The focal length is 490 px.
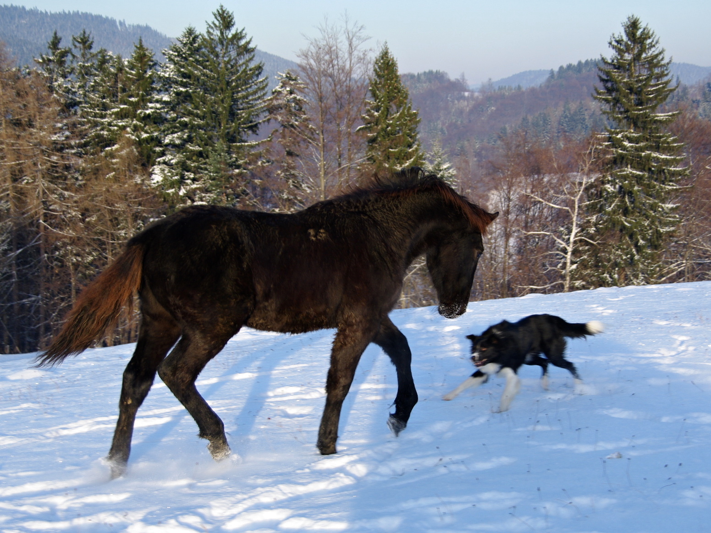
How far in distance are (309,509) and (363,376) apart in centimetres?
365

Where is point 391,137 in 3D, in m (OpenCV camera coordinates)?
(2.08, -7.41, 28.34)

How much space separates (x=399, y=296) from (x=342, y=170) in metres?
20.0

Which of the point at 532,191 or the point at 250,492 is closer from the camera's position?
the point at 250,492

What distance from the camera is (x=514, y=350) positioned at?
5.52 meters

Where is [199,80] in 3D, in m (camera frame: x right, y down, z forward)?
(-10.21, -12.16, 32.19)

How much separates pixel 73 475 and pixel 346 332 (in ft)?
7.86

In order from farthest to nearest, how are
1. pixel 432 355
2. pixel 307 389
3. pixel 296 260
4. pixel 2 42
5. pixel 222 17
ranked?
pixel 222 17 → pixel 2 42 → pixel 432 355 → pixel 307 389 → pixel 296 260

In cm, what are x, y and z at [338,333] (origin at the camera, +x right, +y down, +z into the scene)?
(-15, 56, 416)

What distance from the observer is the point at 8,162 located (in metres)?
24.0

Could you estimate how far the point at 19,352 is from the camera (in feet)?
67.0

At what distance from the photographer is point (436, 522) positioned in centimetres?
285

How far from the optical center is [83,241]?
26.1 meters

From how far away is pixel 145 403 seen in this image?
6.04 m

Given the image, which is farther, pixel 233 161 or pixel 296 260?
pixel 233 161

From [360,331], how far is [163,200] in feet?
86.2

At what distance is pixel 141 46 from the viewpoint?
31.5 m

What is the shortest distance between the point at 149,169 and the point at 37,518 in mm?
28041

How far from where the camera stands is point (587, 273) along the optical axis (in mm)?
29734

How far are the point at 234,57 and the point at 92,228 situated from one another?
1509 centimetres

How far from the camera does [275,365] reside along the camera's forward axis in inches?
315

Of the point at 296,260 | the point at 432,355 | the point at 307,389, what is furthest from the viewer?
the point at 432,355
